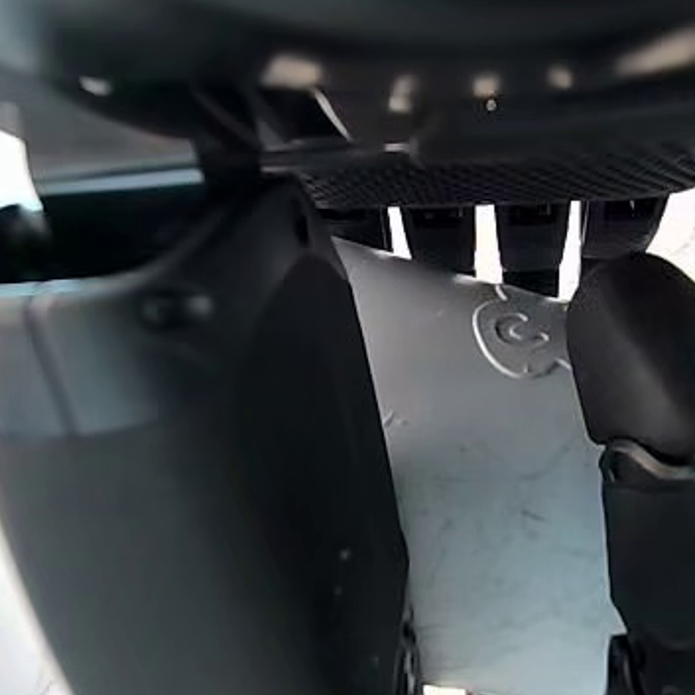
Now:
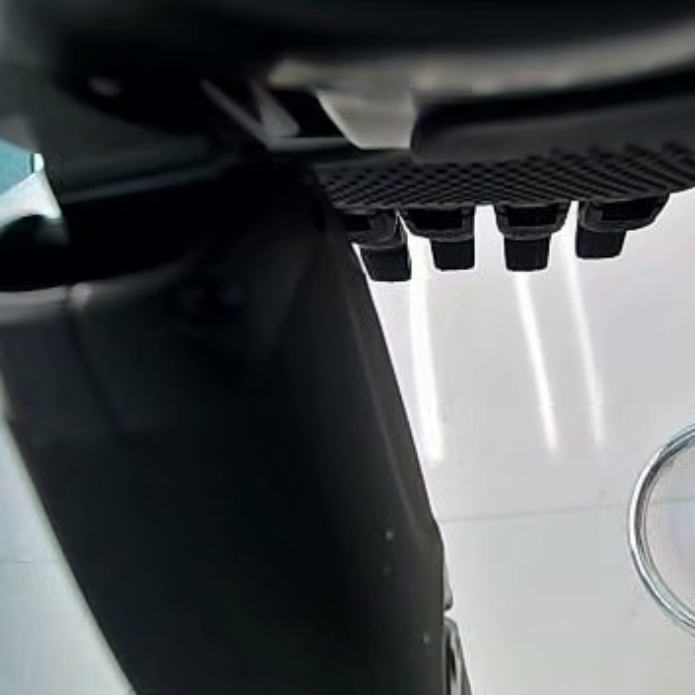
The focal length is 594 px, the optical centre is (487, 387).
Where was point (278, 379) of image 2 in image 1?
on the gripper
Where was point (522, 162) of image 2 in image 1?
on the gripper
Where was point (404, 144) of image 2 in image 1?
on the gripper
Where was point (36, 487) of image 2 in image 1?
on the gripper
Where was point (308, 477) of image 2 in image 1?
on the gripper
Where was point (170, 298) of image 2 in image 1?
on the gripper
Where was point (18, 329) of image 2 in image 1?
on the gripper
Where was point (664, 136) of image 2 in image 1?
on the gripper
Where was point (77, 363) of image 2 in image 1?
on the gripper
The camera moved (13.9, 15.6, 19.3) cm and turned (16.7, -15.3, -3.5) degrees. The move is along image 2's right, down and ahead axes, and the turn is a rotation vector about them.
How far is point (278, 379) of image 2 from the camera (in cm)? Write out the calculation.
Same point in image 1: it moves with the camera, so can't triangulate
Depth by eye ≈ 5.3 cm
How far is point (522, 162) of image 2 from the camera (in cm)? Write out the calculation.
Same point in image 1: it moves with the camera, so can't triangulate
Depth by eye ≈ 6.9 cm
